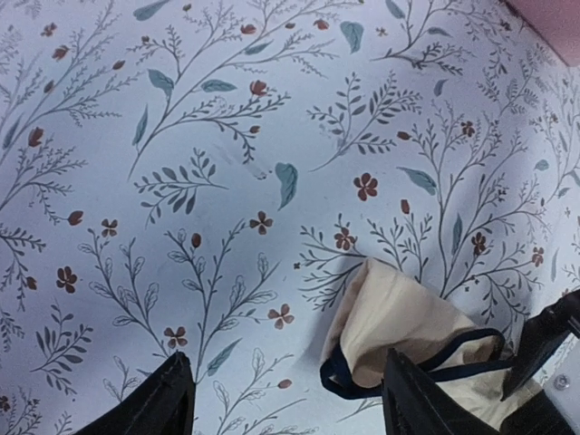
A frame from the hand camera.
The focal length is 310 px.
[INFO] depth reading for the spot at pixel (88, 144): 17.0 centimetres
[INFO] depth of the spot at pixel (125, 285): 16.1 centimetres
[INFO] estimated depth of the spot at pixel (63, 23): 18.2 centimetres
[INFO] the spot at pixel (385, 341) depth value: 16.1 centimetres
